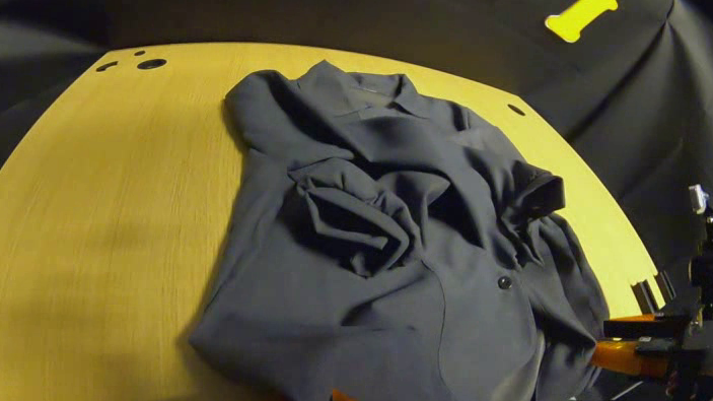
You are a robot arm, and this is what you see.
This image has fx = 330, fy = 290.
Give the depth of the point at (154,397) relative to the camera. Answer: The camera is 13.8 cm from the point at (154,397).
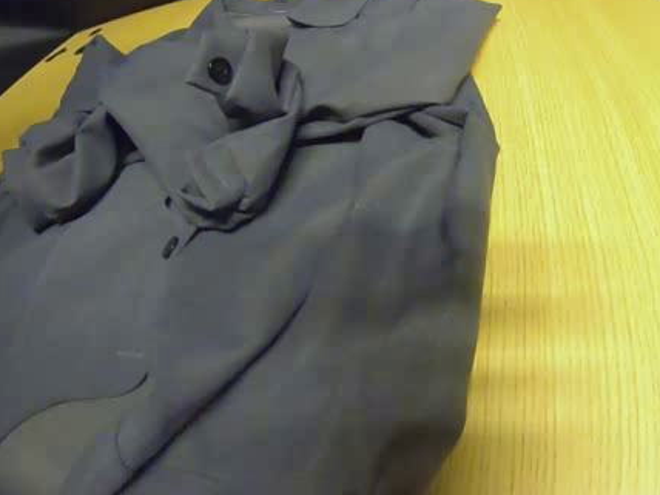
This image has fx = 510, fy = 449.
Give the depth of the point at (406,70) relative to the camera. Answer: The camera is 32.7 cm from the point at (406,70).
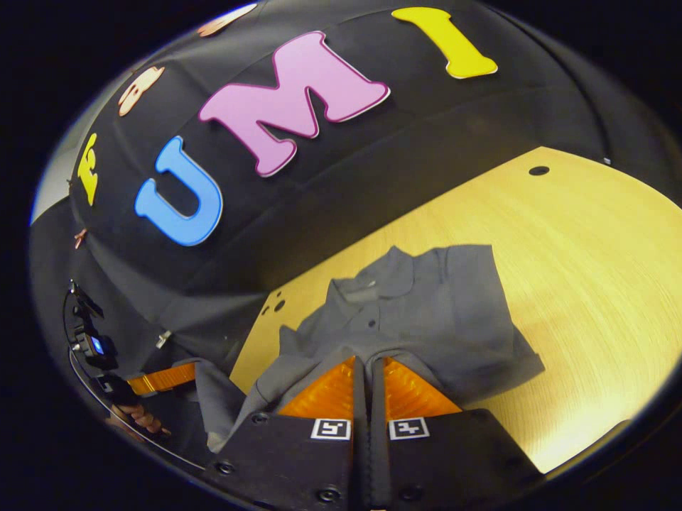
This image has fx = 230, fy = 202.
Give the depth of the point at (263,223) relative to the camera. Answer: The camera is 58.7 cm from the point at (263,223).
